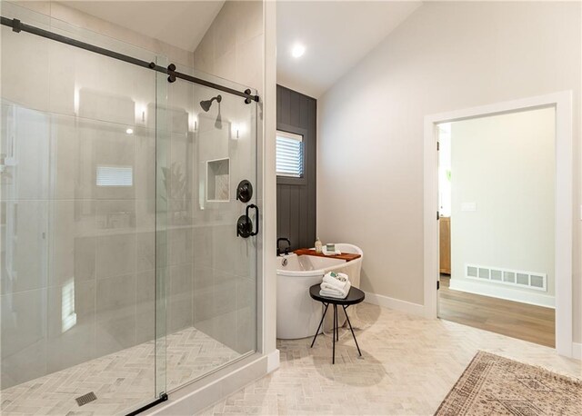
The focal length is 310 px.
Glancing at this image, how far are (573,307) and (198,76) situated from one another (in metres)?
3.30

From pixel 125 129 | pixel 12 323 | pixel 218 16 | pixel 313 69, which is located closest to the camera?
pixel 12 323

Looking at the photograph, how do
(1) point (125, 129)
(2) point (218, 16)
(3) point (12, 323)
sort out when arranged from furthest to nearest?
(2) point (218, 16), (1) point (125, 129), (3) point (12, 323)

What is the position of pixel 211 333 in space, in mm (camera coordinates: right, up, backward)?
(-607, -961, -2387)

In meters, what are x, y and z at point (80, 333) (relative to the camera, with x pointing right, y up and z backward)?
(-1.46, -0.87, -2.17)

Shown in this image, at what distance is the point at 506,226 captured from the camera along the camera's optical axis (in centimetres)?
403

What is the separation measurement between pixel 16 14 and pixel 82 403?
6.90 ft

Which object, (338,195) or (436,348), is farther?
(338,195)

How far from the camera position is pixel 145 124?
2256 millimetres

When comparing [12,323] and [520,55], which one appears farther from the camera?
[520,55]

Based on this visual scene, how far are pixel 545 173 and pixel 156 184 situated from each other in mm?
4216

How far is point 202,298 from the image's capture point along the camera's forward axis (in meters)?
2.44

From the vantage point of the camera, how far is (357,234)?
12.6 ft

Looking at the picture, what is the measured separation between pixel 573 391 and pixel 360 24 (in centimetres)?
353

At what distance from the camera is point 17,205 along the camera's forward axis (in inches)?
72.5

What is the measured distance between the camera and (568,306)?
245cm

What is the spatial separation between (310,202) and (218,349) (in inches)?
92.7

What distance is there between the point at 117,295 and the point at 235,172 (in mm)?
1275

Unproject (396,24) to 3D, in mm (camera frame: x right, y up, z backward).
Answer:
(1155, 2015, -3441)

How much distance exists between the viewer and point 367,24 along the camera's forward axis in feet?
10.9

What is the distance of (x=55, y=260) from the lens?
2.09 metres

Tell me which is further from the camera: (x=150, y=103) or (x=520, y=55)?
(x=520, y=55)

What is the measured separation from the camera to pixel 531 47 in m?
2.62
